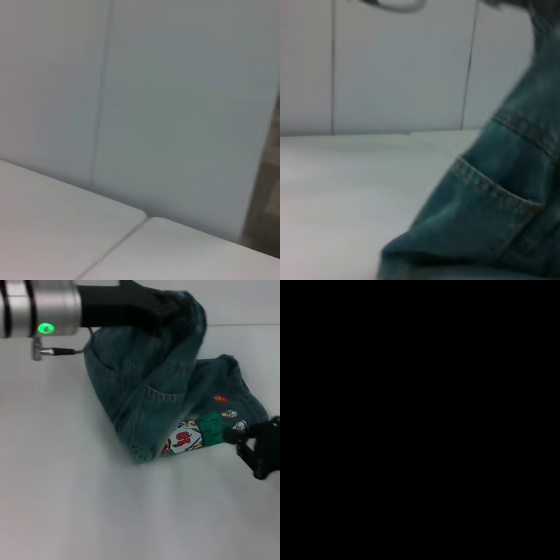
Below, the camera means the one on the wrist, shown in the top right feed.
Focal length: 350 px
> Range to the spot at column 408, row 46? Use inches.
34.8 inches
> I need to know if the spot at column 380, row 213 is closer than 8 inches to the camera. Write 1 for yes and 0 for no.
0
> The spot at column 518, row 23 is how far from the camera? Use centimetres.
102.5 centimetres
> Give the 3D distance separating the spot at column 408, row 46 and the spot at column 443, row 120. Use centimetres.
23.8 centimetres
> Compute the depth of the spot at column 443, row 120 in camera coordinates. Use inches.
39.8 inches
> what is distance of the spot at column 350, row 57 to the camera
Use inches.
32.7 inches
